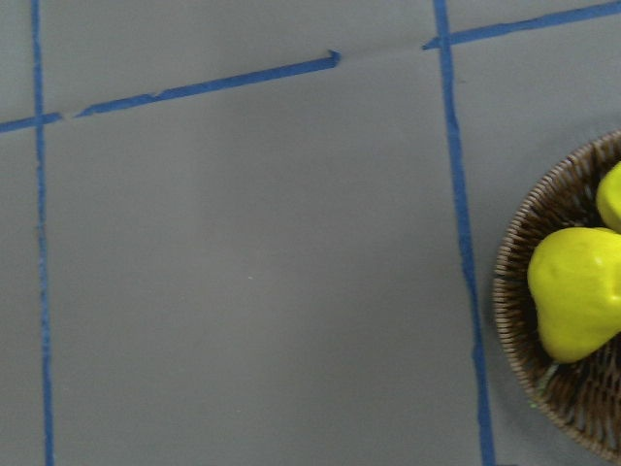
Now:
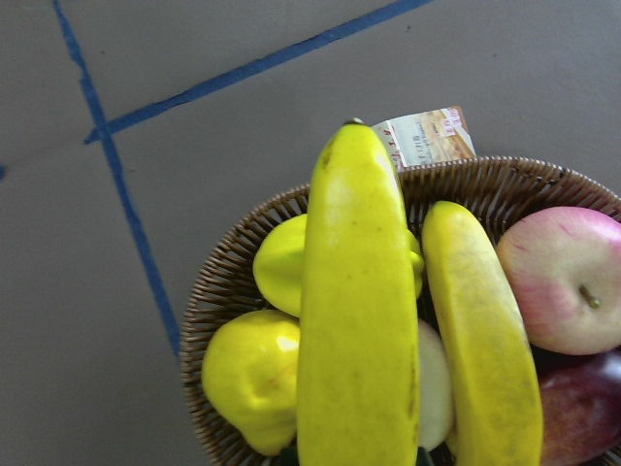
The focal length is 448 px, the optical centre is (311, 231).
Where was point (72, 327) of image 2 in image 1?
[370, 208]
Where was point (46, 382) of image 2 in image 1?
[334, 249]
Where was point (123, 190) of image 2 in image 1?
[450, 97]
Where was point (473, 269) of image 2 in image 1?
out of view
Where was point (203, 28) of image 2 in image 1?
out of view
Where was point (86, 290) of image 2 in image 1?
[392, 179]
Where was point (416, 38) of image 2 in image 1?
out of view
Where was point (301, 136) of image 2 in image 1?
out of view
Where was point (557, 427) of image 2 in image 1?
out of view
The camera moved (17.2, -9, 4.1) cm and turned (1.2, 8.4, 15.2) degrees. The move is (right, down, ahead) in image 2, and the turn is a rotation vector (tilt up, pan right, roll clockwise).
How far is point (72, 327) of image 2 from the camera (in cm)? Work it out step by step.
Same point in image 1: (370, 208)
Lens distortion: small
Without the rotation = (370, 208) rotated by (-1.2, -8.4, -15.2) degrees = (298, 212)
Shift in x = 298 − 72 = 226 px
Pixels from centre = 298 − 311 = -13 px
Depth = (focal length × move right − pixels from centre × move ahead) / shift = (448 × 17.2 − (-13) × 4.1) / 226 = (7705.6 − (-53.3)) / 226 = 7758.9 / 226 = 34.3 cm
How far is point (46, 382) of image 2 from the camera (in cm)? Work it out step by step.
Same point in image 1: (334, 249)
Lens distortion: small
Without the rotation = (334, 249) rotated by (-1.2, -8.4, -15.2) degrees = (274, 260)
Shift in x = 274 − 46 = 228 px
Pixels from centre = 274 − 311 = -37 px
Depth = (focal length × move right − pixels from centre × move ahead) / shift = (448 × 17.2 − (-37) × 4.1) / 228 = (7705.6 − (-151.7)) / 228 = 7857.3 / 228 = 34.5 cm
